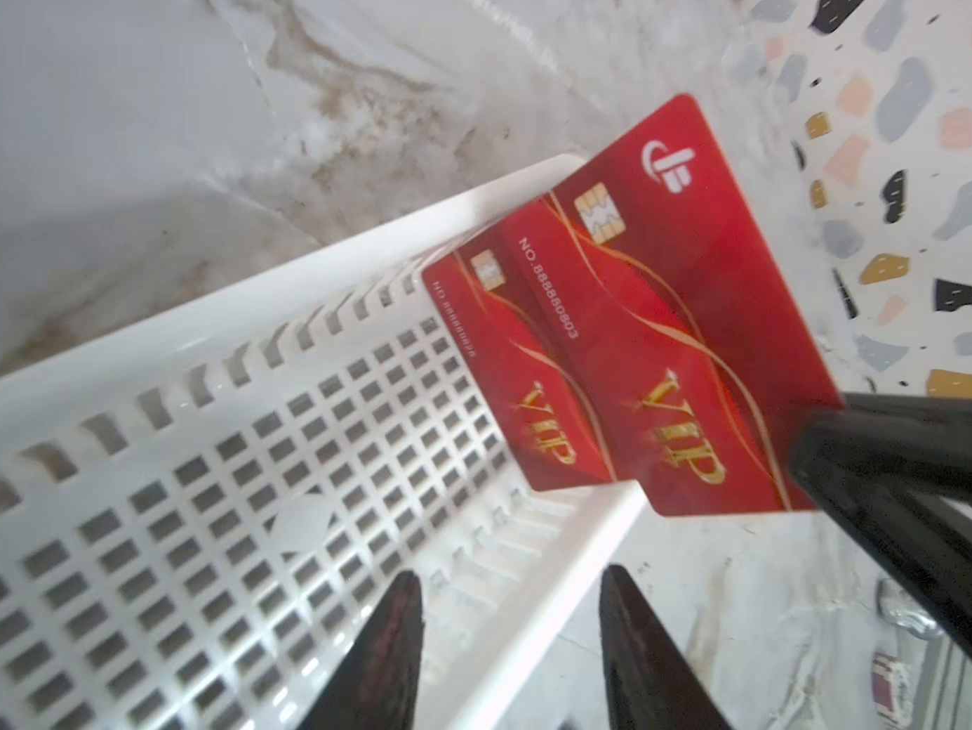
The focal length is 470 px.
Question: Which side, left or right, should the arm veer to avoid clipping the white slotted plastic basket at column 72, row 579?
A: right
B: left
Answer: A: right

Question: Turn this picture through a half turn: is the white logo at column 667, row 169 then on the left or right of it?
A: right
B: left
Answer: B: left

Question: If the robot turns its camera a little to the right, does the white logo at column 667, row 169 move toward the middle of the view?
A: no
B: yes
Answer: B: yes

